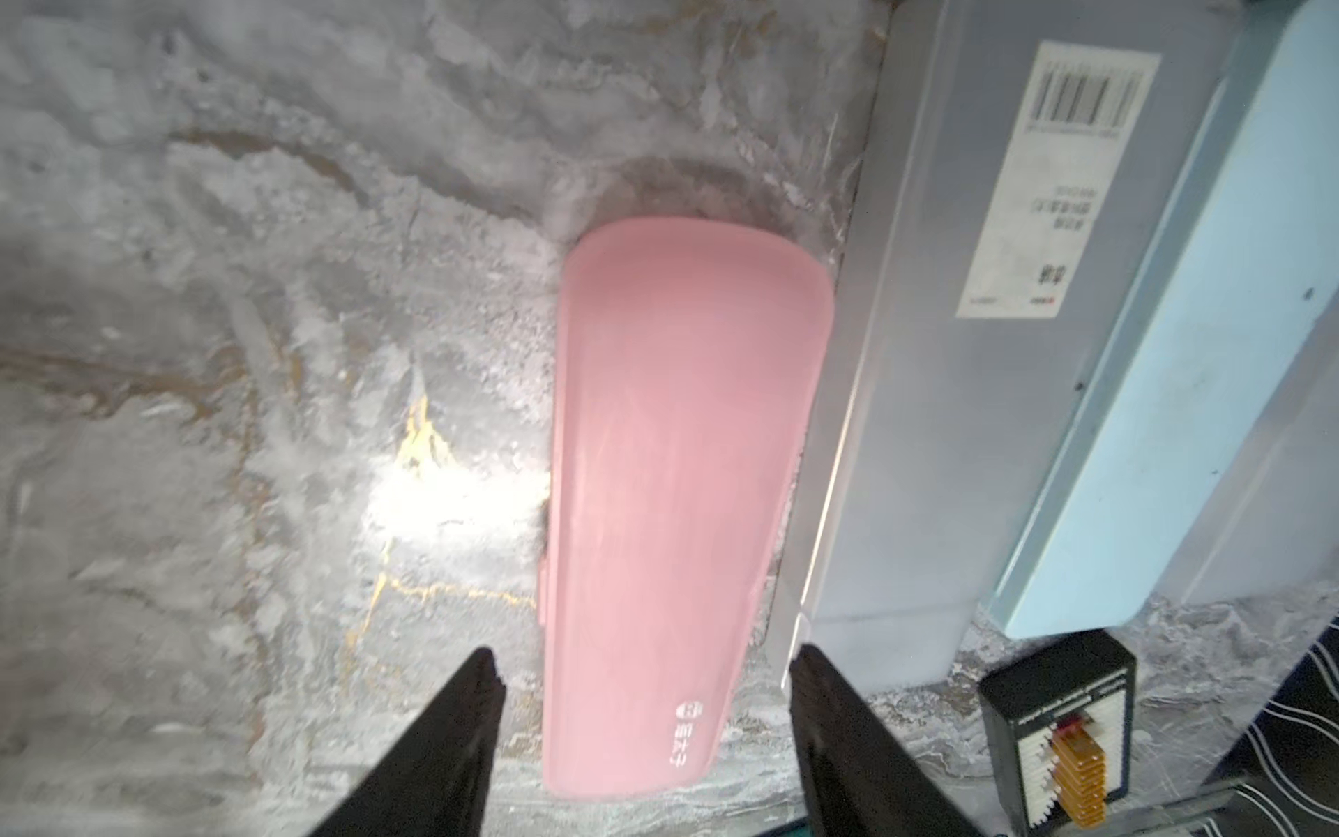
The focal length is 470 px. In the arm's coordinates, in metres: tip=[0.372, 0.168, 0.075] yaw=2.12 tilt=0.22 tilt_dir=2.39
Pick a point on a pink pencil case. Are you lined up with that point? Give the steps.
Pink pencil case: pixel (681, 471)
Where the gripper would land: (620, 529)
Error right in the picture ≈ 0.017 m
Error up in the picture ≈ 0.016 m
Picture right, in the arm's axes = (cos(yaw), sin(yaw)) = (cos(2.12), sin(2.12)) = (-0.522, 0.853)
Picture up, in the arm's axes = (-sin(yaw), cos(yaw)) = (-0.853, -0.522)
Move = error right × picture right + error up × picture up = 0.017 × (-0.522, 0.853) + 0.016 × (-0.853, -0.522) = (-0.023, 0.006) m
Target = tip + move = (0.372, 0.168) + (-0.023, 0.006) = (0.349, 0.174) m
Length of the move = √((-0.023)² + 0.006²) = 0.024 m
Lined up (within 0.02 m)? 0.024 ≥ 0.02, so no
